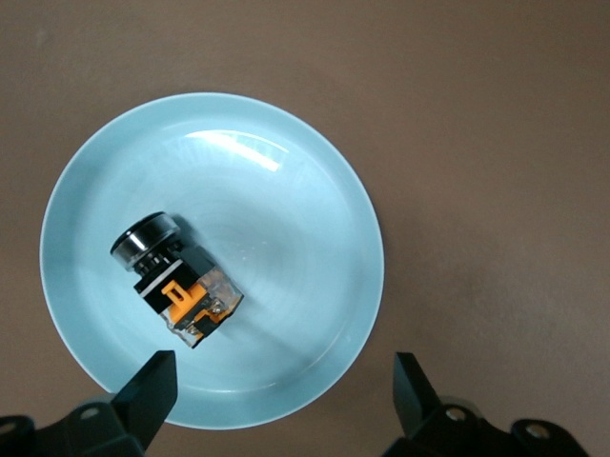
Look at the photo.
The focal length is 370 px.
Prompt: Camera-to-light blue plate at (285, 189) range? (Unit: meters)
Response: 0.207 m

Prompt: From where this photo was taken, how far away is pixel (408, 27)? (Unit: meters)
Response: 0.200 m

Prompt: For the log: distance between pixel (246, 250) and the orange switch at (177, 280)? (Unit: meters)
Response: 0.044 m

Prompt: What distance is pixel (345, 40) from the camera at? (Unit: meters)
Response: 0.201 m

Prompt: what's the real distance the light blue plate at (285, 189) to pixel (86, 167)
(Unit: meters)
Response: 0.108 m

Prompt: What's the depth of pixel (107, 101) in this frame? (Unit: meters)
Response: 0.206 m

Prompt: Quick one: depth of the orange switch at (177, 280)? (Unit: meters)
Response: 0.183 m

